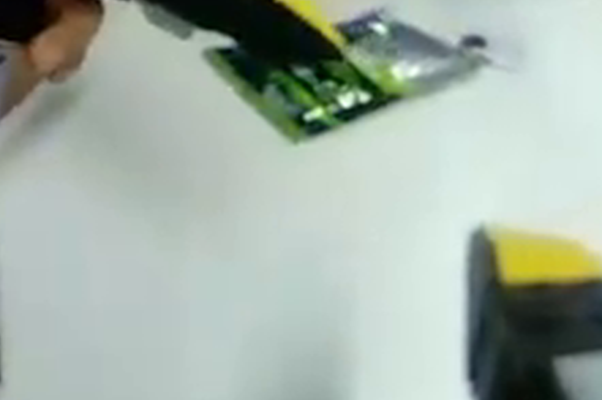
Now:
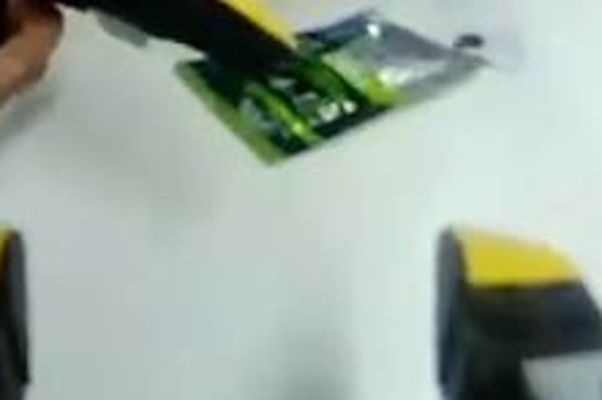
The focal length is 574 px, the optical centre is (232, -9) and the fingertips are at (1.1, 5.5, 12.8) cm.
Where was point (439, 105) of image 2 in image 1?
[445, 100]
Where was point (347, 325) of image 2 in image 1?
[349, 321]
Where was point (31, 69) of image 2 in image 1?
[69, 57]
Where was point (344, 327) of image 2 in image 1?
[346, 324]
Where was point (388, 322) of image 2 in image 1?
[390, 320]
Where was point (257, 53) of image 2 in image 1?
[291, 42]
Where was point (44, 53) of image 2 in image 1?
[84, 41]
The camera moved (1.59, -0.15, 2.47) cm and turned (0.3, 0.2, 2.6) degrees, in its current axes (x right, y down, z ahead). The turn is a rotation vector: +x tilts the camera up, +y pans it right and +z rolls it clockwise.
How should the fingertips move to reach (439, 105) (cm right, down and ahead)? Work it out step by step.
Same point in image 1: (445, 100)
Lens distortion: too large to triangulate
Depth ≈ 30.7 cm
Right of the camera ≈ 11.8 cm
Down from the camera ≈ 6.5 cm
From the fingertips = (right, down, depth) - fingertips = (11.8, 6.5, 30.7) - (1.1, 5.5, 12.8) = (10.7, 1.0, 17.9) cm
Is that point where the fingertips would close? no
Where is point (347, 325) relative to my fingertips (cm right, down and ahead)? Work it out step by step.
Same point in image 1: (349, 321)
Lens distortion: too large to triangulate
Depth ≈ 16.9 cm
Right of the camera ≈ 3.9 cm
Down from the camera ≈ 11.4 cm
From the fingertips = (right, down, depth) - fingertips = (3.9, 11.4, 16.9) - (1.1, 5.5, 12.8) = (2.8, 5.9, 4.1) cm
Is that point where the fingertips would close? no
